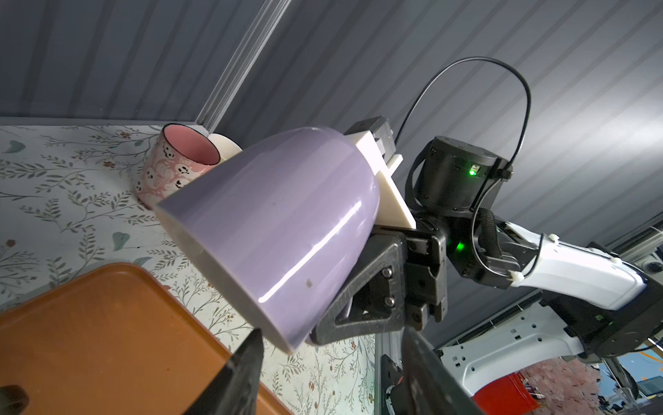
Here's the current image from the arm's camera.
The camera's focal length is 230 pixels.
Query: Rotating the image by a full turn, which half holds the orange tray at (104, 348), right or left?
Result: Left.
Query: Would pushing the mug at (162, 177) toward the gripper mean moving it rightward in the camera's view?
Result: Yes.
